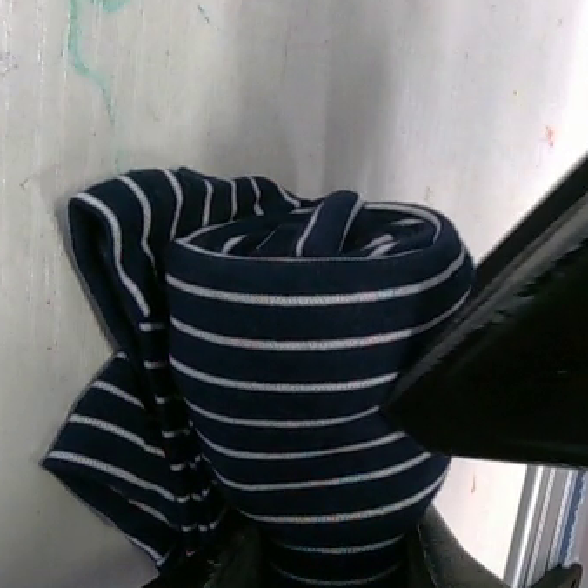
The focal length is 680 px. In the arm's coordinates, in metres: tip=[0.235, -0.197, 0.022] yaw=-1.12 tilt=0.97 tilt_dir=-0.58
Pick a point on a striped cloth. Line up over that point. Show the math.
Striped cloth: at (265, 310)
Going straight down, the gripper lands at: (278, 477)
Offset right in the image ≈ -0.027 m
Offset up in the image ≈ 0.052 m
Image right, in the arm's axes = (cos(yaw), sin(yaw)) = (cos(-1.12), sin(-1.12)) = (0.436, -0.900)
Image up, in the arm's axes = (-sin(yaw), cos(yaw)) = (0.900, 0.436)
Move = offset right × image right + offset up × image up = -0.027 × (0.436, -0.900) + 0.052 × (0.900, 0.436) = (0.035, 0.047) m
Goal = tip + move = (0.235, -0.197) + (0.035, 0.047) = (0.270, -0.150) m
Distance to move = √(0.035² + 0.047²) = 0.059 m
Lined up before moving (within 0.02 m)? 0.059 ≥ 0.02, so no
